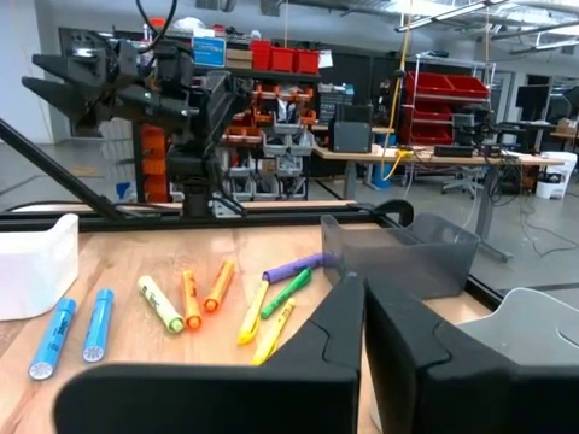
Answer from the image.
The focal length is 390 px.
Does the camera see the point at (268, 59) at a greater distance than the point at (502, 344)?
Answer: Yes.
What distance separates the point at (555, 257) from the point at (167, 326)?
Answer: Just about 3.44 metres.
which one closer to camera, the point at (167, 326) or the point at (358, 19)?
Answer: Should be the point at (167, 326).
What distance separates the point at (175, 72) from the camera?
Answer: The point at (175, 72) sits about 0.62 metres away.
